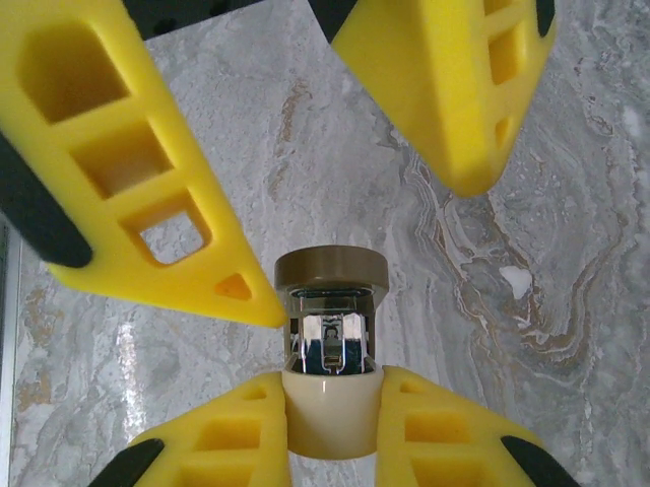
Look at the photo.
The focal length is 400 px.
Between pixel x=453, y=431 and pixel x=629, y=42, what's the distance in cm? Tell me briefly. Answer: Straight line: 43.5 centimeters.
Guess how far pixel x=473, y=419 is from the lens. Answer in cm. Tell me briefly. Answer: Somewhere near 6.8 centimeters.
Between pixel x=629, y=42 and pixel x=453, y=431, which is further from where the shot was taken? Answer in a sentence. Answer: The farther one is pixel x=629, y=42.
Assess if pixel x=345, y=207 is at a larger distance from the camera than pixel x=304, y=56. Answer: No
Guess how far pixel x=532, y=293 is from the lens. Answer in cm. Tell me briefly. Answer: Close to 23.7 centimeters.
